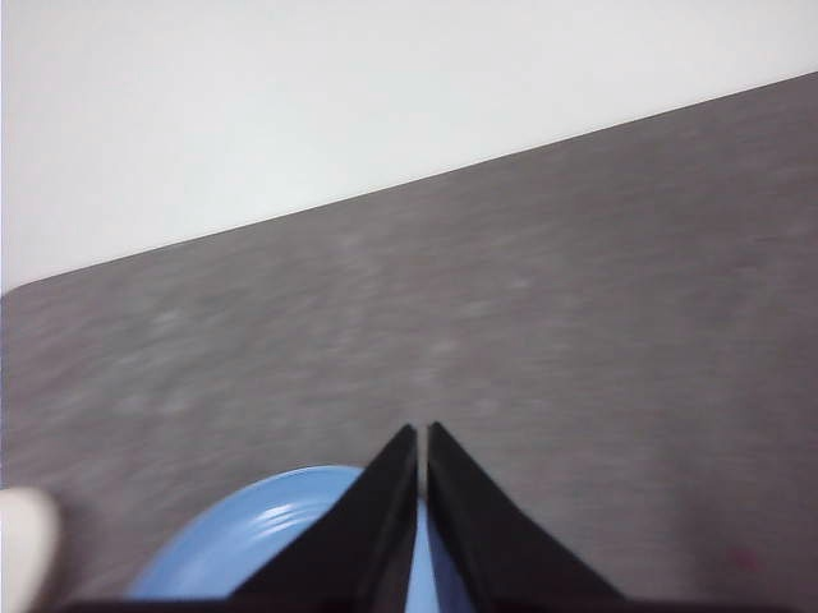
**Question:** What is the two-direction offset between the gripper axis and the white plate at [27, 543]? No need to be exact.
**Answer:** left by 28 centimeters / down by 23 centimeters

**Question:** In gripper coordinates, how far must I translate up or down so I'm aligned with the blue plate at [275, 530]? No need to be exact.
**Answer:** down by 19 centimeters

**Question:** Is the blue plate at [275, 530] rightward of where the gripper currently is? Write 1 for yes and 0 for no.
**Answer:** 0

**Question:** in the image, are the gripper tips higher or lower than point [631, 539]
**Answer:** higher

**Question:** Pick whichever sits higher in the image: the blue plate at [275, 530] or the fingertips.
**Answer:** the fingertips

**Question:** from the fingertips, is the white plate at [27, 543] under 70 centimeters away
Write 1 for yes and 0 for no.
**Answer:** 1

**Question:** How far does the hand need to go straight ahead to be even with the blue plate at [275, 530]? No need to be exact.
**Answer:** 18 centimeters

